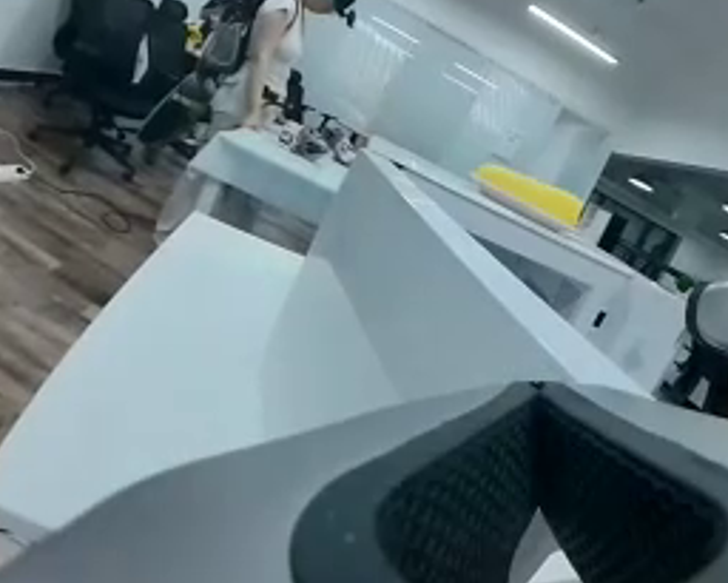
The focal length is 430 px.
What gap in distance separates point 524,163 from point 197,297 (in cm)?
555.6

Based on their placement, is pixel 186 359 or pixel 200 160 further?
pixel 200 160

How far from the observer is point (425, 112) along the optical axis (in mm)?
5298

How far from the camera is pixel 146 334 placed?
461 mm

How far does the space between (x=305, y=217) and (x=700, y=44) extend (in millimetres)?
5085

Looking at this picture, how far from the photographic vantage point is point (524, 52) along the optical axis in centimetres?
481.2

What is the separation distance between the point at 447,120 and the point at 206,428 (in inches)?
218.17

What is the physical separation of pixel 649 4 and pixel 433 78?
2.963 metres

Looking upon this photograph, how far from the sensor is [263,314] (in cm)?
61.4

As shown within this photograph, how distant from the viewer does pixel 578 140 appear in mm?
5139

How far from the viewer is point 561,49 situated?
4695mm

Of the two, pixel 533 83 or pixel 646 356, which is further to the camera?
pixel 533 83

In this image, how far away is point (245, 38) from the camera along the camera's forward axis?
5.419 feet

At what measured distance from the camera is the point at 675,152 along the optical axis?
146.25 inches

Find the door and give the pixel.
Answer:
[456,285]

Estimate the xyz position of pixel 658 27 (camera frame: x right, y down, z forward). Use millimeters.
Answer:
(3472, -3239, 3728)

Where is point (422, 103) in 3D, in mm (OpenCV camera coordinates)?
(652, -2422, 5268)

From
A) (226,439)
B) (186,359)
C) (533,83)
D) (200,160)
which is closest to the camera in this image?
(226,439)
